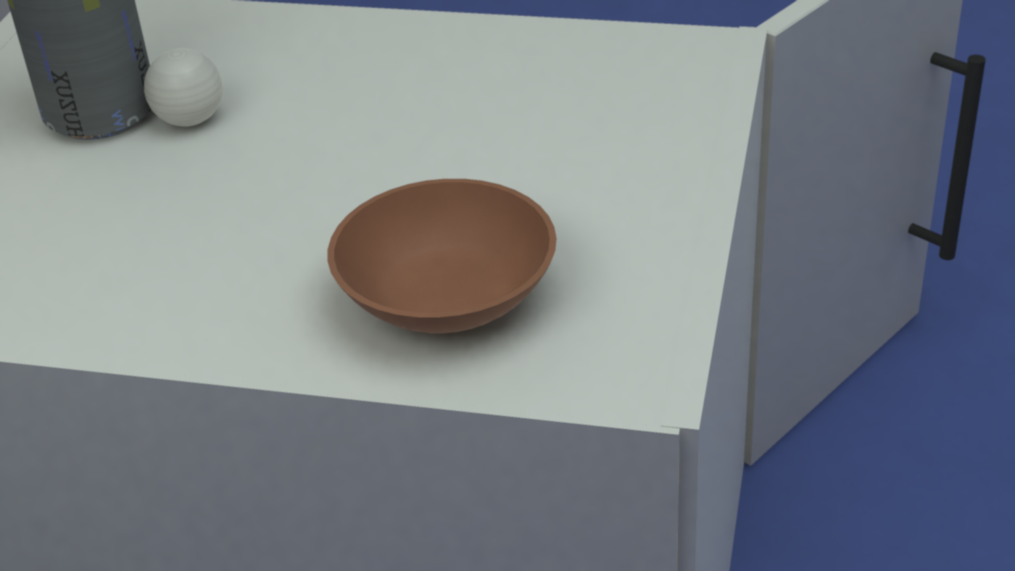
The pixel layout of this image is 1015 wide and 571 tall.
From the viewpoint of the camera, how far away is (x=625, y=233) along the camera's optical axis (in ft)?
2.324

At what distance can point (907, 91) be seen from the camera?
0.994 m

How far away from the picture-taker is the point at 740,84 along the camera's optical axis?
803 mm

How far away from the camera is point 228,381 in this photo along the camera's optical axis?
0.644 meters

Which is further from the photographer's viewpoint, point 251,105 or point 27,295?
point 251,105

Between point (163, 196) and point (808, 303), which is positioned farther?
point (808, 303)

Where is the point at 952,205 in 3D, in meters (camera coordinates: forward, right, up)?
(1.045, 0.301, 0.054)

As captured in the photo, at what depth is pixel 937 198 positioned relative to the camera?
128.0cm

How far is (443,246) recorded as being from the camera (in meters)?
0.699

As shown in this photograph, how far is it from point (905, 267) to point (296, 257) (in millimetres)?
555

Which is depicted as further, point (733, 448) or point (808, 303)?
point (808, 303)

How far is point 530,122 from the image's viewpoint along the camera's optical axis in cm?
78.7

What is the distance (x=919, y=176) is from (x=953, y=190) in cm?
3.2

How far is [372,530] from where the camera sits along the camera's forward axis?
0.680 m

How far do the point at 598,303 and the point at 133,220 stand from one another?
0.763 feet

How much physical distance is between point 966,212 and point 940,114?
23.7 cm

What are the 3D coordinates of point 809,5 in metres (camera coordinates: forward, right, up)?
(0.865, 0.169, 0.157)
